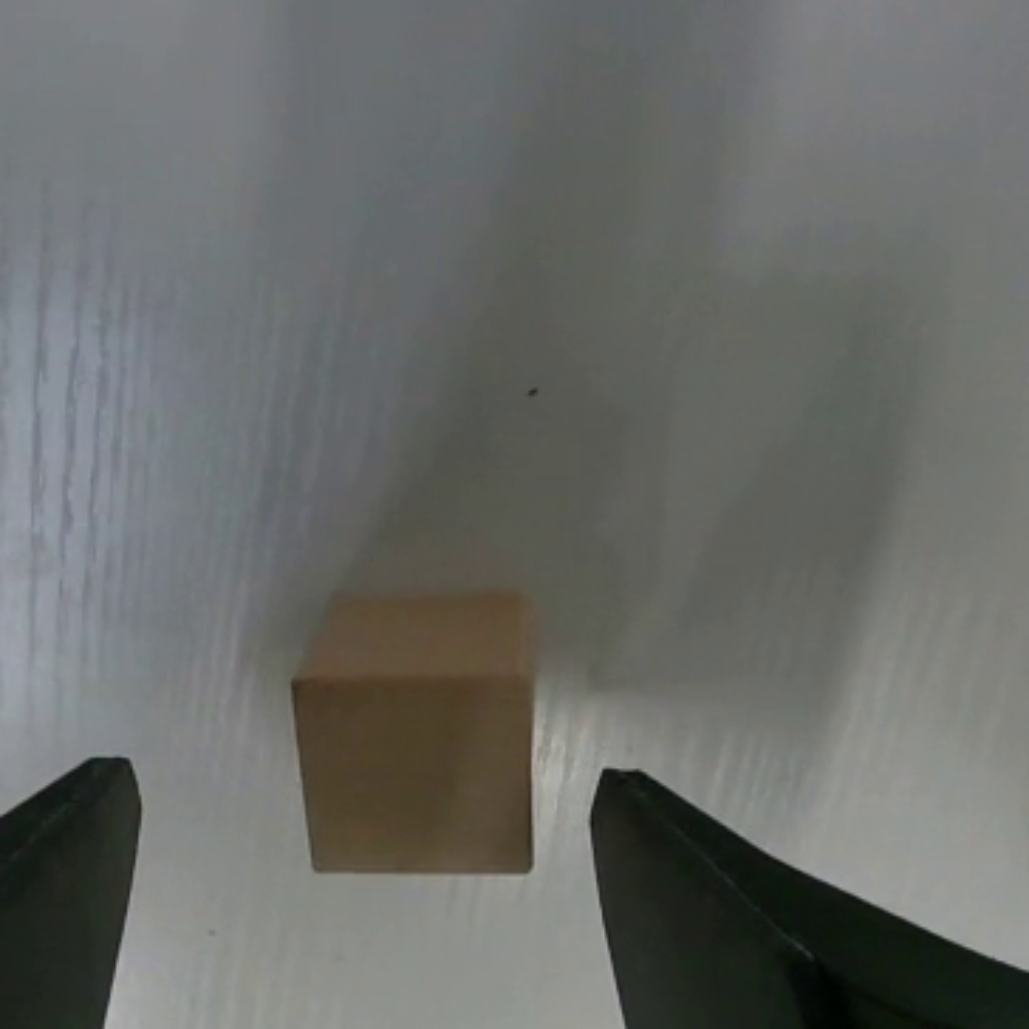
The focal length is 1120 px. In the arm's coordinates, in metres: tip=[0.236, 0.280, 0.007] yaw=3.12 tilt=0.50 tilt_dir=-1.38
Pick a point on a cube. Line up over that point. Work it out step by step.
Cube: at (414, 691)
Spot straight below the gripper: (353, 808)
Error right in the picture ~ 0.009 m
Error up in the picture ~ 0.020 m
Picture right, in the arm's axes = (cos(yaw), sin(yaw)) = (cos(3.12), sin(3.12)) = (-1.000, 0.022)
Picture up, in the arm's axes = (-sin(yaw), cos(yaw)) = (-0.022, -1.000)
Move = error right * picture right + error up * picture up = 0.009 * (-1.000, 0.022) + 0.020 * (-0.022, -1.000) = (-0.009, -0.020) m
Goal = tip + move = (0.236, 0.280) + (-0.009, -0.020) = (0.227, 0.260) m
Length of the move = sqrt((-0.009)**2 + (-0.020)**2) = 0.022 m
Lined up before the move (within 0.02 m)? 0.022 >= 0.02, so no
